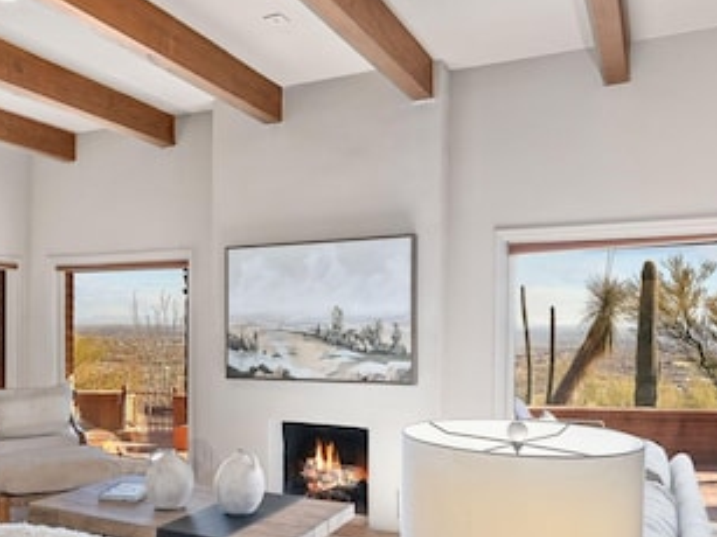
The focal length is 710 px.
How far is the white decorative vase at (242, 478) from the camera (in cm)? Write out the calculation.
Edge pixels: (239, 449), (239, 516)
Physical size ≈ 32.0 cm
Size in pixels = 516 - 449 = 67 px
Distance = focal length × physical size / size in pixels = 710 × 32.0 / 67 = 339.1 cm
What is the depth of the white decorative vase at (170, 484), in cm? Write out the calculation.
Edge pixels: (169, 450), (169, 510)
Physical size ≈ 29.9 cm
Size in pixels = 510 - 450 = 60 px
Distance = focal length × physical size / size in pixels = 710 × 29.9 / 60 = 353.8 cm
